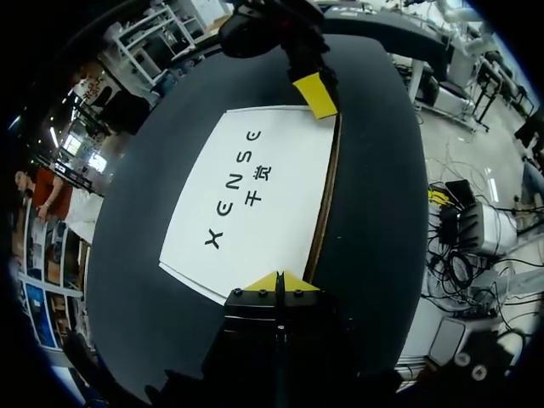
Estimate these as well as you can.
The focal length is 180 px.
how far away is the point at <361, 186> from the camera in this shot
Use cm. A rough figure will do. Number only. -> 17
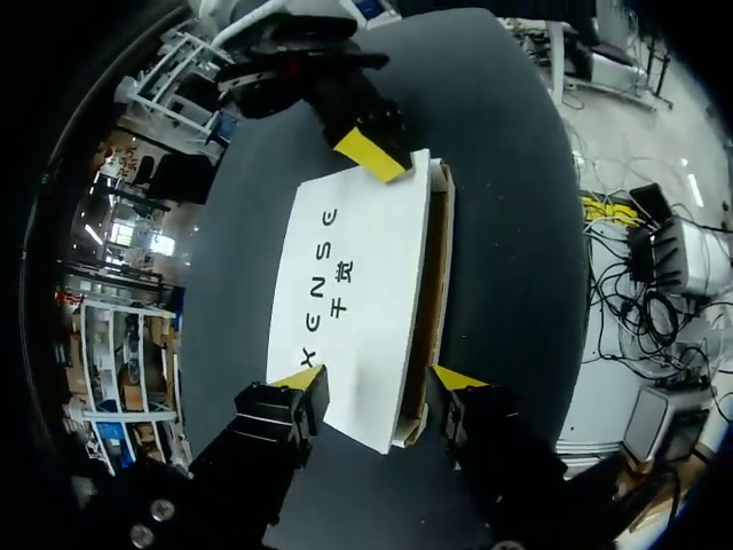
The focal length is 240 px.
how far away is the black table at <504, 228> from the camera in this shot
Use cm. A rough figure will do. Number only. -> 16
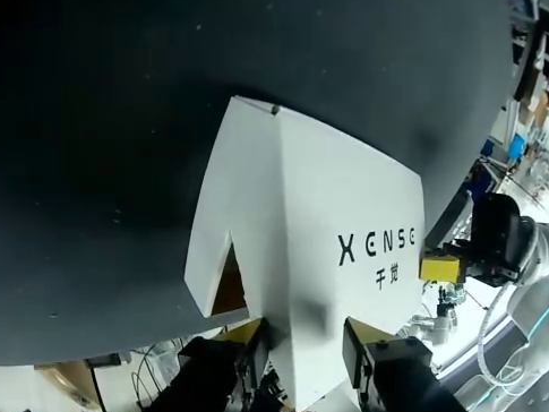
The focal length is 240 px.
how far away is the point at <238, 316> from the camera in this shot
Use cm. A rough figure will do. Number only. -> 25
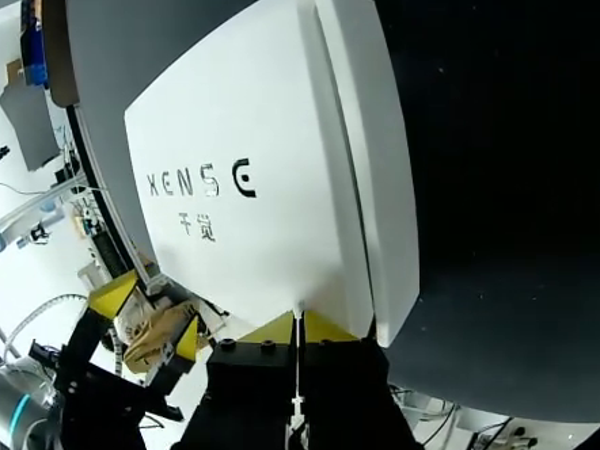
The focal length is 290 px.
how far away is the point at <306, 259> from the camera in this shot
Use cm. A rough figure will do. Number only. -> 10
